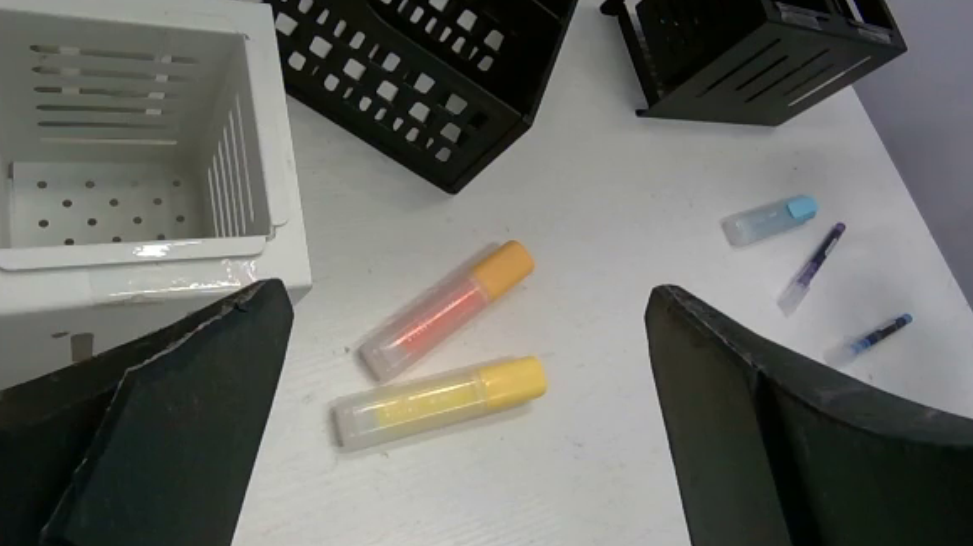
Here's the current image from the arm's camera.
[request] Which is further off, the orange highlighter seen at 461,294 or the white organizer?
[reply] The orange highlighter is farther.
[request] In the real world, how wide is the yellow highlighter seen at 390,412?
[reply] It measures about 2.6 cm.
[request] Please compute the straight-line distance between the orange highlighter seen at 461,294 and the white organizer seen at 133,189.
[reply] Somewhere around 17.2 cm.
